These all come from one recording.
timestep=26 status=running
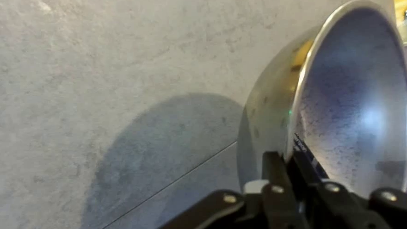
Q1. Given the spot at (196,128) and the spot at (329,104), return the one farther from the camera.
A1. The spot at (196,128).

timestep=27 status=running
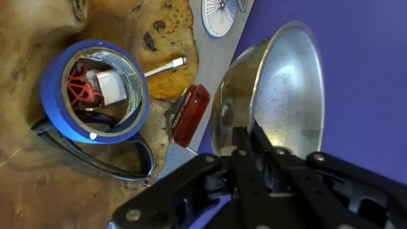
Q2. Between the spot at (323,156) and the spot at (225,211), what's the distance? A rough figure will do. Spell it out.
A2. Six centimetres.

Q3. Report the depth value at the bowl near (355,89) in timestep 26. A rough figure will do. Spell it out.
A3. Twenty-six centimetres.

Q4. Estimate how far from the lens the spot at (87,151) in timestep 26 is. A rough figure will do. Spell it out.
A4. Twenty-four centimetres.

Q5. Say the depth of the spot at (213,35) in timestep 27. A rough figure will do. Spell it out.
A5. Forty-one centimetres.

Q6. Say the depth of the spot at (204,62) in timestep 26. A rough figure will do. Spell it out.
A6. Thirty centimetres.

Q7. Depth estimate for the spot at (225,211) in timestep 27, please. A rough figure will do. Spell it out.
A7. Nine centimetres.

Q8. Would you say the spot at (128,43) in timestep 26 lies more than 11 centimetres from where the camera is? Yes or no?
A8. Yes.

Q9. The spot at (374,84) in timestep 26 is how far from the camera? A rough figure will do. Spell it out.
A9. Twenty-six centimetres.

